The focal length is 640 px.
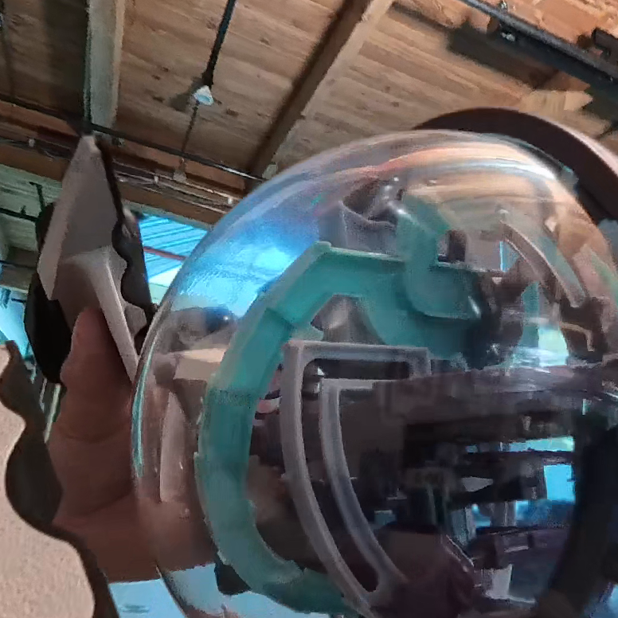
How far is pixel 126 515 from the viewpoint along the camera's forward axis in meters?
0.258

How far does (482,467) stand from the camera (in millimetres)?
118

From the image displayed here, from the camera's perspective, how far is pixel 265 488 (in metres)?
0.128

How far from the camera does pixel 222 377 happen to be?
13.7 cm

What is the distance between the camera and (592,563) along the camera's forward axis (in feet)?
0.361

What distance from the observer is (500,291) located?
0.125m
